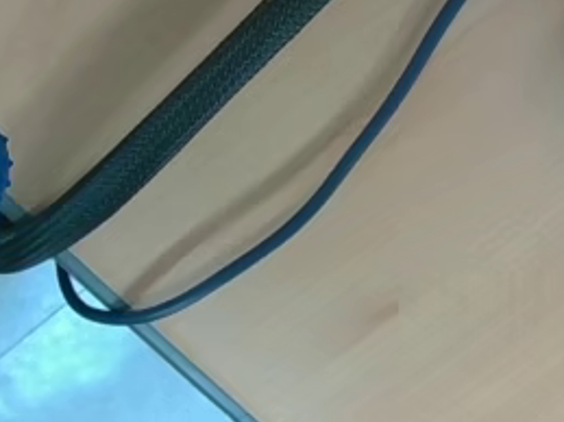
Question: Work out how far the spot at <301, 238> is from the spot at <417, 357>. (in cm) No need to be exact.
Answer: 8

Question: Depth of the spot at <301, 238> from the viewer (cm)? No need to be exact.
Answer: 32

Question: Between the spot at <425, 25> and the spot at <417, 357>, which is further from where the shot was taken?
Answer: spot at <417, 357>

